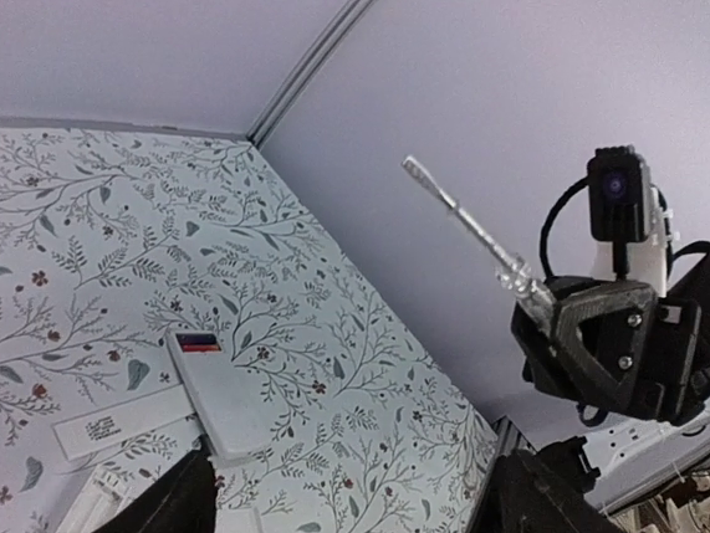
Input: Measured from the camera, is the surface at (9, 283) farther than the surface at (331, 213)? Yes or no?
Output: No
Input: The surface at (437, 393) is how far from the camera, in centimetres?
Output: 61.4
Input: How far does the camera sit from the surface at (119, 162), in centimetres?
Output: 48.3
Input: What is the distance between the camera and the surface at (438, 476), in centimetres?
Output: 48.4
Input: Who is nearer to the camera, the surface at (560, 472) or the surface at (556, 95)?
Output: surface at (560, 472)
